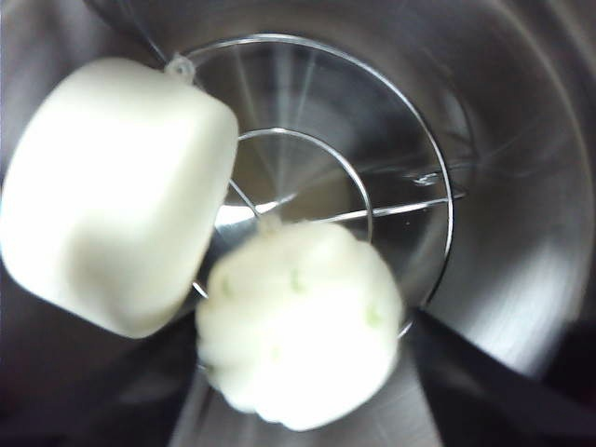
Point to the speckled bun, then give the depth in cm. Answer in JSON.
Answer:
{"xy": [298, 320], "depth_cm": 10.5}

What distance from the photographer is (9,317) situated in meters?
0.127

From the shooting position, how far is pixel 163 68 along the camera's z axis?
0.471 feet

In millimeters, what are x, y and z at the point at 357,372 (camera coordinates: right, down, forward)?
(13, 37, 105)

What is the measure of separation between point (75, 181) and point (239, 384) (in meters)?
0.064

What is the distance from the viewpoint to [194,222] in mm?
93

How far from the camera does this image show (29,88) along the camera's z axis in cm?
13.2

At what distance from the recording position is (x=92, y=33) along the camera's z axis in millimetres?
134

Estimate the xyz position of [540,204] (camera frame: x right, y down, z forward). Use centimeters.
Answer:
(7.7, -0.6, 13.9)

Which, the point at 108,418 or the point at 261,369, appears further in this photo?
the point at 261,369

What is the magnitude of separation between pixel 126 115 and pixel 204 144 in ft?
0.052

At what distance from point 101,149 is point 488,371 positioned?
88 millimetres

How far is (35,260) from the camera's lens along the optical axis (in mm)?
84

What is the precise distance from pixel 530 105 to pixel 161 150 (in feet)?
0.397

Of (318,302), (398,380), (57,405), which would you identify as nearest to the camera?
(57,405)

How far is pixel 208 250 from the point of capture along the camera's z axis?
152 mm

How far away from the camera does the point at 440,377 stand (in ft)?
0.329

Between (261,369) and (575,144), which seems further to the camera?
(575,144)
